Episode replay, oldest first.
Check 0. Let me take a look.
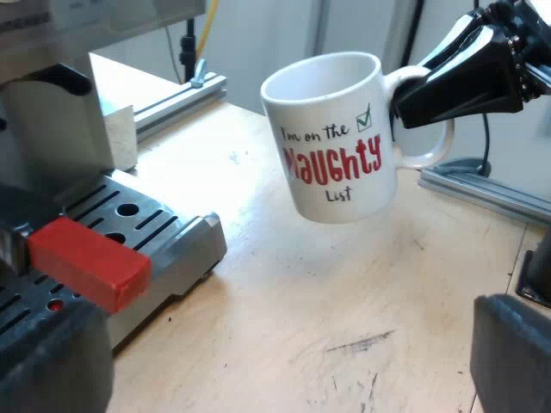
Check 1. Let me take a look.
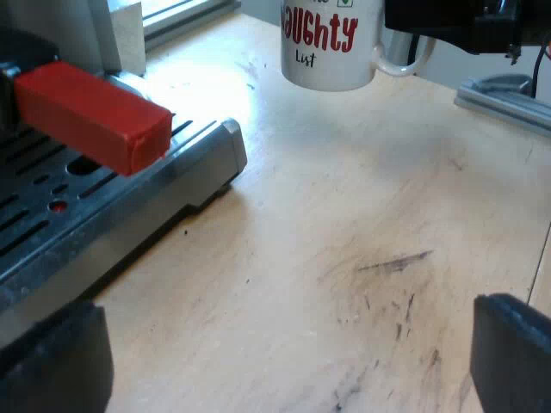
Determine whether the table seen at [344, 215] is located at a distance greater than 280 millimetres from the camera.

yes

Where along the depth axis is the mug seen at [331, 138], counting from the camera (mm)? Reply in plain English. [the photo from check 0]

Roughly 325 millimetres from the viewpoint.

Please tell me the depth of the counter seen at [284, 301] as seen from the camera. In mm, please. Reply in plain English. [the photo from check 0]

Somewhere near 465 millimetres.

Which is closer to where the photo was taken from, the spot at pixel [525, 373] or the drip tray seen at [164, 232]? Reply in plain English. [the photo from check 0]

Looks like the spot at pixel [525, 373].

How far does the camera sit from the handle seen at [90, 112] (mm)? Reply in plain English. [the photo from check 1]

The handle seen at [90, 112] sits about 152 millimetres away.

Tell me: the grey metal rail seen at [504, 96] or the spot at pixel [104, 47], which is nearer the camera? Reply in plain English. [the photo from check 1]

The spot at pixel [104, 47] is closest.

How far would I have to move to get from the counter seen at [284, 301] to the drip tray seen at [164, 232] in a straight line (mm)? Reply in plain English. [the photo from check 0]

approx 122 millimetres

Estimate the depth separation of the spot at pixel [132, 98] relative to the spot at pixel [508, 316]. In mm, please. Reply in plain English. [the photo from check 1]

Approximately 57 millimetres.

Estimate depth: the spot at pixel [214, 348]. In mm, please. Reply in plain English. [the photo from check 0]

The depth is 416 millimetres.

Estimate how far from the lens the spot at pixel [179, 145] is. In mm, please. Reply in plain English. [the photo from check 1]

376 millimetres or so.

